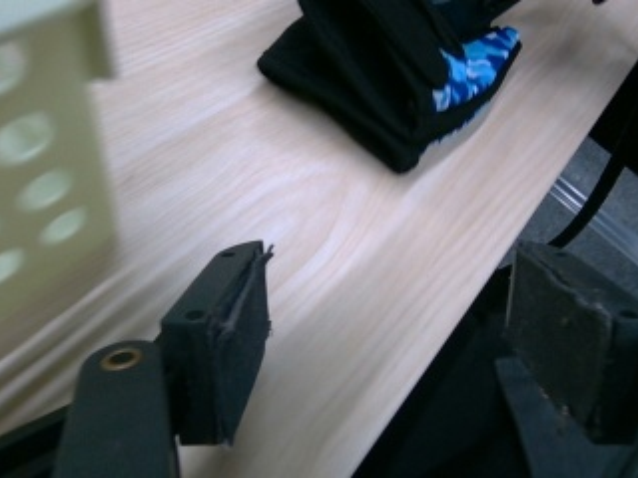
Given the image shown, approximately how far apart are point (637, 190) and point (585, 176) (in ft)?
0.765

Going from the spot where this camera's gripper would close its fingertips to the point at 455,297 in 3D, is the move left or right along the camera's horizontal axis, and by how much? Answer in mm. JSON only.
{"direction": "right", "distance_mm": 28}

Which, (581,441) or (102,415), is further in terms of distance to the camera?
(581,441)

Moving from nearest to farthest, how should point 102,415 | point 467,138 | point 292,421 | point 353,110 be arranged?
1. point 102,415
2. point 292,421
3. point 353,110
4. point 467,138

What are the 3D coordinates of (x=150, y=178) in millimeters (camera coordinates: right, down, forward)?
(-52, -19, 138)

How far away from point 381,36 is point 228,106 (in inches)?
2.40

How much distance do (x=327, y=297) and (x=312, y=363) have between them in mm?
21

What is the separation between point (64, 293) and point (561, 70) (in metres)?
0.260

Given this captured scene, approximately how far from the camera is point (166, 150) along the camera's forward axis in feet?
0.474

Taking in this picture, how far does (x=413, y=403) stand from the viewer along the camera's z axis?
0.234 meters

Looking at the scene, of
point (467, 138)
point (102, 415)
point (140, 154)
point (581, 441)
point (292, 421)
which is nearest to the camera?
point (102, 415)

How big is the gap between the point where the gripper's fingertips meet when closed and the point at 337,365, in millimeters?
34

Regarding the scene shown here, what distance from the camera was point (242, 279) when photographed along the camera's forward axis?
84mm

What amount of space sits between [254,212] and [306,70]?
63mm

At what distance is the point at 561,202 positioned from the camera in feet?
4.353

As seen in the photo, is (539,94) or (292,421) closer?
(292,421)

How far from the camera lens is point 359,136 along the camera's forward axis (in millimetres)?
168

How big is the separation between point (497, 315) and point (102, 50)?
0.261 m

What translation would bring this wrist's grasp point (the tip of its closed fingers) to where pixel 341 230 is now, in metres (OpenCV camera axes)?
(-0.011, -0.011, 0.034)

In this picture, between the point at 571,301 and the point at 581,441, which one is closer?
the point at 571,301

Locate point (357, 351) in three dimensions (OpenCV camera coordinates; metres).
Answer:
(0.012, 0.033, 0.127)

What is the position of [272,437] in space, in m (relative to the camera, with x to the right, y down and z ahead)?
(-0.012, 0.051, 0.111)

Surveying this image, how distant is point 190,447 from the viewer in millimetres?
103

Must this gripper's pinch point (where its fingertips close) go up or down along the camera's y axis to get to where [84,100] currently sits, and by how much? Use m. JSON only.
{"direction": "up", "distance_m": 0.032}

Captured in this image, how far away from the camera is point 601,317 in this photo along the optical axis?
66 mm

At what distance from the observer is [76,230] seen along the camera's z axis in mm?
107

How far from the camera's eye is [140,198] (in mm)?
134
